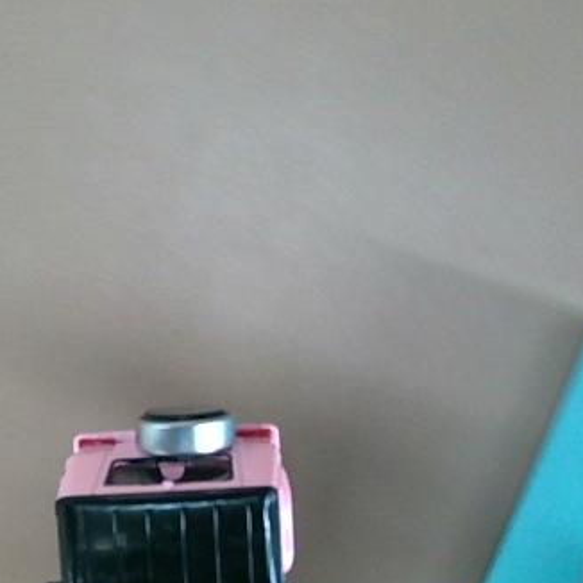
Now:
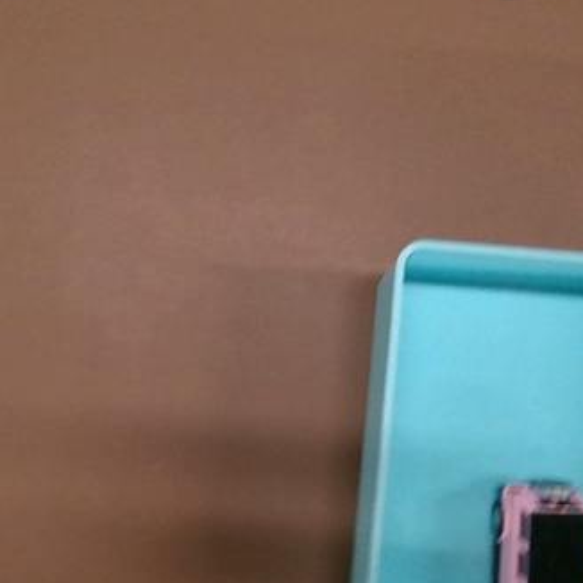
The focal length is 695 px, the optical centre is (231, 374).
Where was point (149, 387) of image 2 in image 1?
[246, 382]
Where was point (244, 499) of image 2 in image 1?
[328, 558]
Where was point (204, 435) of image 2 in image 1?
[301, 464]
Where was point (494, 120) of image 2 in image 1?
out of view
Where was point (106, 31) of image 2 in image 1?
out of view
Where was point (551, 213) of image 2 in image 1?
out of view
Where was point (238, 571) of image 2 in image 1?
out of view
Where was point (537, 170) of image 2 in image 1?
out of view
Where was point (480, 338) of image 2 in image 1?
out of view
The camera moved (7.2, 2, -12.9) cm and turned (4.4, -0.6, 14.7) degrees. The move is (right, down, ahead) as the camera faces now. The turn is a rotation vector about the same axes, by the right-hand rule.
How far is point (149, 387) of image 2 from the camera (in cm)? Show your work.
In image 1: (246, 382)
Lens distortion: small
Corrected for the turn = (246, 382) rotated by (-4.4, 0.6, -14.7) degrees = (262, 430)
Parallax in x = 262 - 149 = 113 px
Pixels from centre = 262 - 231 = 31 px
Depth = (focal length * move right - pixels from centre * move ahead) / parallax = (695 * 7.2 - 31 * (-12.9)) / 113 = (5004 - (-399.9)) / 113 = 5403.9 / 113 = 47.8 cm
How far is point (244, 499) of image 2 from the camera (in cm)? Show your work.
In image 1: (328, 558)
Lens distortion: small
Corrected for the turn = (328, 558) rotated by (-4.4, 0.6, -14.7) degrees = (389, 584)
Parallax in x = 389 - 244 = 145 px
Pixels from centre = 389 - 231 = 158 px
Depth = (focal length * move right - pixels from centre * move ahead) / parallax = (695 * 7.2 - 158 * (-12.9)) / 145 = (5004 - (-2038.2)) / 145 = 7042.2 / 145 = 48.6 cm
